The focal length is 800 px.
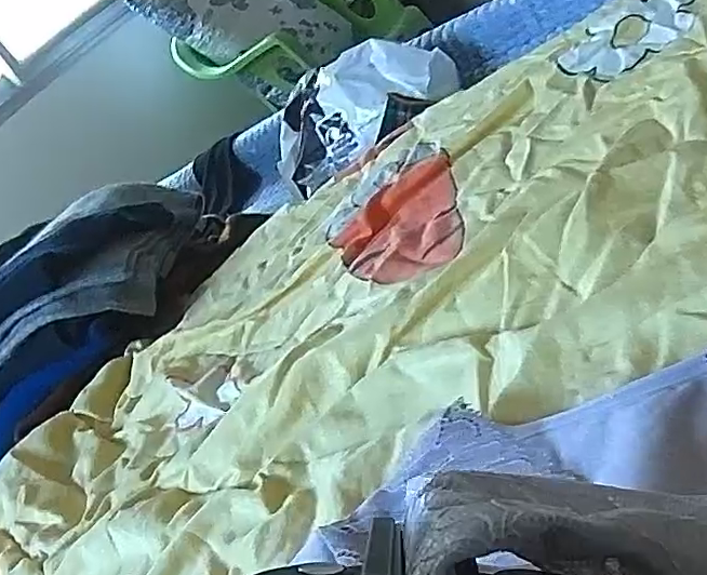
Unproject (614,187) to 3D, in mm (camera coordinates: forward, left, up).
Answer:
(326, -109, 43)

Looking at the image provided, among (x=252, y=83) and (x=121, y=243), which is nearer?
(x=121, y=243)

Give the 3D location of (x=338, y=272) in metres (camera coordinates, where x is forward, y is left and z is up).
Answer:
(0.466, 0.009, 0.009)

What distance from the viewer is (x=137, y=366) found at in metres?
0.56

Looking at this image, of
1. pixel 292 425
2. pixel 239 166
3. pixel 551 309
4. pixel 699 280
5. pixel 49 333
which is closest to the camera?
pixel 699 280

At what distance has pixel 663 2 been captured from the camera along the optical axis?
462mm

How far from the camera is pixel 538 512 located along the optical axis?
103 millimetres

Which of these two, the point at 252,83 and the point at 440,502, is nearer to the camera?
the point at 440,502

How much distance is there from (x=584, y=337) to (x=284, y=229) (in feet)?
1.22

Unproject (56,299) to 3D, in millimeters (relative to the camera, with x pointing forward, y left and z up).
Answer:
(586, 226, -7)

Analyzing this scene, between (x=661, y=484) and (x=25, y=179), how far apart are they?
6.746 feet

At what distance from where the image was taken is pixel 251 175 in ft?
3.44

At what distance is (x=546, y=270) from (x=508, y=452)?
9.9cm

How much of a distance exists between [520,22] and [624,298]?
0.47 meters

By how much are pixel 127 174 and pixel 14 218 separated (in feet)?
1.12

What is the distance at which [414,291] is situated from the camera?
1.193 feet

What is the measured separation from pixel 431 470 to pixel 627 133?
0.658 feet

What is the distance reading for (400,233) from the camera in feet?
1.48

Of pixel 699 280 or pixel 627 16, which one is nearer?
pixel 699 280

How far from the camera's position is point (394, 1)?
6.997 ft

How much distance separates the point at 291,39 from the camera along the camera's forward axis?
181.2 cm

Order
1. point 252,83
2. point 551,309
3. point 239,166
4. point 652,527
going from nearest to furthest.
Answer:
point 652,527 → point 551,309 → point 239,166 → point 252,83

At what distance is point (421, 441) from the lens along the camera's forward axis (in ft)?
0.85
